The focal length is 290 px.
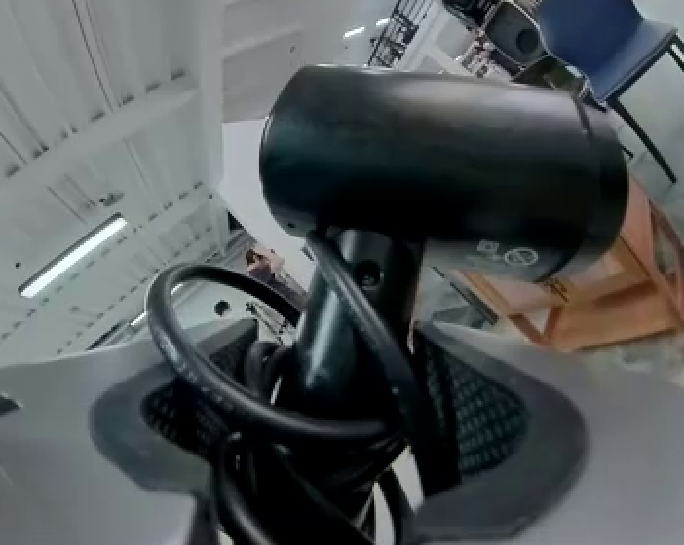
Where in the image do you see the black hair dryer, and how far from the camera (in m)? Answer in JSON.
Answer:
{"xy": [447, 170], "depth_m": 0.093}

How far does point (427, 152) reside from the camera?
91mm

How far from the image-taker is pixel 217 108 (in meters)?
2.12

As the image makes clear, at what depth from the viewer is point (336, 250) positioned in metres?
0.11

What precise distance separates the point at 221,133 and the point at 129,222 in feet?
5.04

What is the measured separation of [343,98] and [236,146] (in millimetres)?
4239

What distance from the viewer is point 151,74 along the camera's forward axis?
5.122 feet

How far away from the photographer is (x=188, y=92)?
5.844ft

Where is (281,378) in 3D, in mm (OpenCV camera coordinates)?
(-23, 42, 117)

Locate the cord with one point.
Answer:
(227, 378)

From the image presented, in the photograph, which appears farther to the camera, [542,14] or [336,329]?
[542,14]

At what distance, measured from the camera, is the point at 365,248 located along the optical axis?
10.7 cm

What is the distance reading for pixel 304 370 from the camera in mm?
112

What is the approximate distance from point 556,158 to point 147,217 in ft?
12.66

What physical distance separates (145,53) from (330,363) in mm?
2338

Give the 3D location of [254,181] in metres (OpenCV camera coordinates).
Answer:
(-1.158, -1.141, 3.610)

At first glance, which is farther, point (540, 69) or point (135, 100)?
point (135, 100)

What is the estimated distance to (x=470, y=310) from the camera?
5.892 ft

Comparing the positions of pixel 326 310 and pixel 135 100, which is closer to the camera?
pixel 326 310
